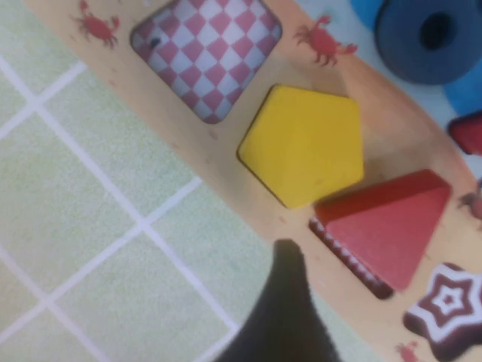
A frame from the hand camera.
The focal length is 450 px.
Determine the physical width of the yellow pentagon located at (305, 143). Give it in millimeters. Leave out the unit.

36

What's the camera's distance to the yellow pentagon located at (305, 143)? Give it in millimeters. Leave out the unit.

135

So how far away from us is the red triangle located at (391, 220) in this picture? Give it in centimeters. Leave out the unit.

13.7

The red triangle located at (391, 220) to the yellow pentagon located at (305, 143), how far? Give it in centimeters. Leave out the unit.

3.5

